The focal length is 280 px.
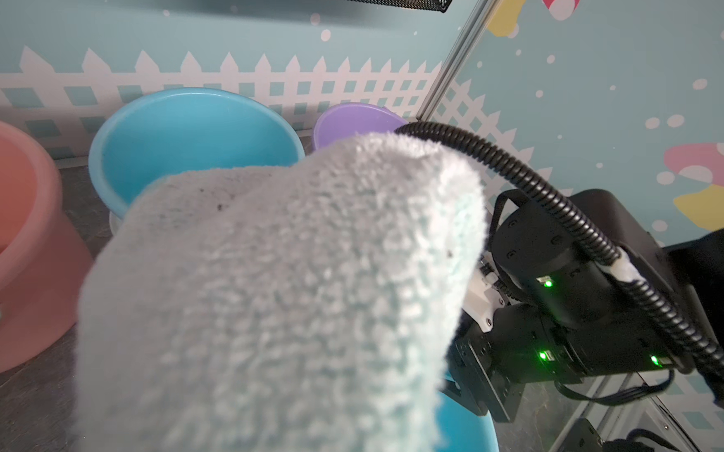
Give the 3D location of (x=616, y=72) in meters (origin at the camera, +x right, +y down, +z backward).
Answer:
(0.484, -0.274, -0.522)

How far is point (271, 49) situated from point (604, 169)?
70.5cm

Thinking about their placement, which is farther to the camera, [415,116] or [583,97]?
[415,116]

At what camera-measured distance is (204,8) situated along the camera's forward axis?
401mm

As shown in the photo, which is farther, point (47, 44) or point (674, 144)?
point (674, 144)

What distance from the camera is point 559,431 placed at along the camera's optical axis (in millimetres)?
491

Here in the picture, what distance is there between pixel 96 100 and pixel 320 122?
36.0 centimetres

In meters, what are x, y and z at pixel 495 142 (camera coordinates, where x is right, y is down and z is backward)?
(0.359, -0.212, -0.745)

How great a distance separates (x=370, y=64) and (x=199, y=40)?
35.8cm

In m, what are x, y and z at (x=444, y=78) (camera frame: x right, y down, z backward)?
(0.238, -0.401, -0.788)

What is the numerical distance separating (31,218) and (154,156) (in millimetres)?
153

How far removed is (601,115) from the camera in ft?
1.83

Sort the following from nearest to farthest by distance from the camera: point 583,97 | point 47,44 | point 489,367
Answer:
1. point 489,367
2. point 47,44
3. point 583,97

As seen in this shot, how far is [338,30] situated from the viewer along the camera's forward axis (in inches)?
21.05

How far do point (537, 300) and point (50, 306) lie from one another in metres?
0.46

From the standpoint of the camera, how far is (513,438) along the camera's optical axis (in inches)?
18.07

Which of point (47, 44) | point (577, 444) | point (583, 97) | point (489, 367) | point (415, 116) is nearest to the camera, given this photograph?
point (489, 367)

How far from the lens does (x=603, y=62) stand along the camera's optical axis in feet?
1.75

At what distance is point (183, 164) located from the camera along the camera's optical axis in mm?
406

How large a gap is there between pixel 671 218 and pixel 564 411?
1.268 ft

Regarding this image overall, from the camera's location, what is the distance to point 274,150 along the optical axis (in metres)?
0.41

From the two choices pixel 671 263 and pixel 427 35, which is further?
pixel 427 35

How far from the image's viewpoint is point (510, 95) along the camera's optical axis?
0.68 m
